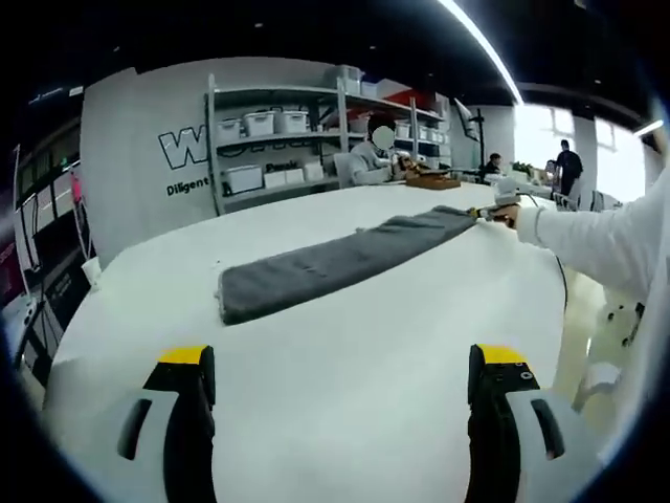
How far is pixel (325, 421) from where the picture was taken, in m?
0.150
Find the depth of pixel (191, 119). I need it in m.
1.769
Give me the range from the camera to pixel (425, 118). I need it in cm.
377.3
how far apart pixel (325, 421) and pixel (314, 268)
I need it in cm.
26.7
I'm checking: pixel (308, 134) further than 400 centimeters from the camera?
No
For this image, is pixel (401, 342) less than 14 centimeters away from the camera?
No
